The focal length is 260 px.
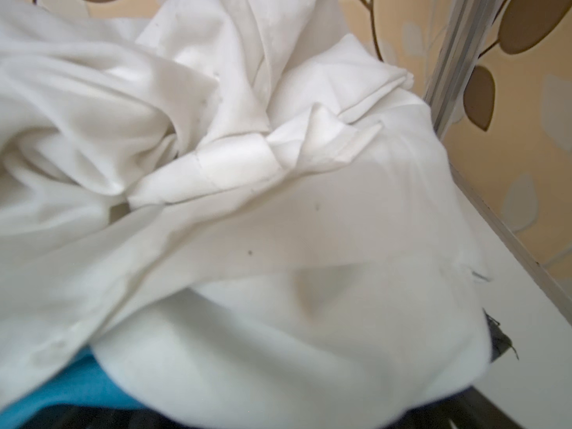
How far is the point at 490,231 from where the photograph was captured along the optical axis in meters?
0.290

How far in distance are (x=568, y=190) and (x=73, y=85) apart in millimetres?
410

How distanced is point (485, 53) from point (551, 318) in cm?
31.3

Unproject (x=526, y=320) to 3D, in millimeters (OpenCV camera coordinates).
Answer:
(196, 81, 233)

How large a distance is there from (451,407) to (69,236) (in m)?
0.107

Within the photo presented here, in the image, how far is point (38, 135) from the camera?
69 mm

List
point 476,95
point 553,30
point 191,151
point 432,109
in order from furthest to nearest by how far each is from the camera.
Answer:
point 432,109 → point 476,95 → point 553,30 → point 191,151

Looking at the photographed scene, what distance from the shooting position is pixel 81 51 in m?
0.072

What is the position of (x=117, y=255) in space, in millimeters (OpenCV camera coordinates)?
(-39, 9, 60)

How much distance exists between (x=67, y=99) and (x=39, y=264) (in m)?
0.042

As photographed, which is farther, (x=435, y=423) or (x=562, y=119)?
(x=562, y=119)

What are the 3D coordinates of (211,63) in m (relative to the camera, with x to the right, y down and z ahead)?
(-0.028, -0.052, 0.094)

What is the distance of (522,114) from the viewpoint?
323mm

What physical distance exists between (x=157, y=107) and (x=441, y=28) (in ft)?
1.435

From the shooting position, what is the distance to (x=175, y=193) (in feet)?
0.260

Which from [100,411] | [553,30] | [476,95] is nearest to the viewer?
[100,411]

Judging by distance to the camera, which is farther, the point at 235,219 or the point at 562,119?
the point at 562,119

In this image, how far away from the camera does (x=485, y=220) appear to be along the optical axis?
0.980ft

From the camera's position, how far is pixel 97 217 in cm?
7.2

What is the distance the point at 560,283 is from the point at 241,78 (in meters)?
0.393

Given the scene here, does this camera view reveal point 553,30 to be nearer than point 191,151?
No

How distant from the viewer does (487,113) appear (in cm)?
37.1

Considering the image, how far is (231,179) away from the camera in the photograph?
82 mm
